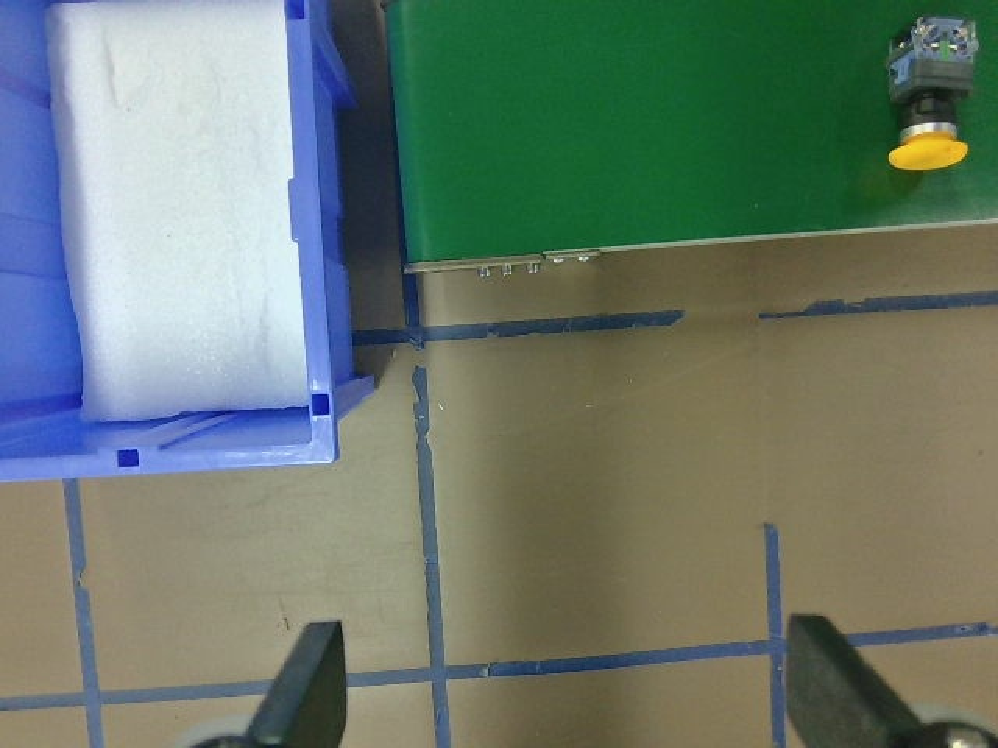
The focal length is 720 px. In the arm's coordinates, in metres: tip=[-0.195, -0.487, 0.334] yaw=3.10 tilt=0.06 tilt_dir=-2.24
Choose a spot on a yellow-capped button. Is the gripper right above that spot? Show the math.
Yellow-capped button: at (927, 151)
Going straight down, the gripper lands at: (505, 431)
Offset right in the picture ≈ 0.238 m
Offset up in the picture ≈ 0.167 m
Picture right, in the arm's axes = (cos(yaw), sin(yaw)) = (cos(3.10), sin(3.10)) = (-0.999, 0.042)
Picture up, in the arm's axes = (-sin(yaw), cos(yaw)) = (-0.042, -0.999)
Move = offset right * picture right + offset up * picture up = 0.238 * (-0.999, 0.042) + 0.167 * (-0.042, -0.999) = (-0.245, -0.157) m
Goal = tip + move = (-0.195, -0.487) + (-0.245, -0.157) = (-0.440, -0.644) m
Distance to move = sqrt((-0.245)^2 + (-0.157)^2) = 0.291 m
Lined up (within 0.02 m)? 0.291 >= 0.02, so no
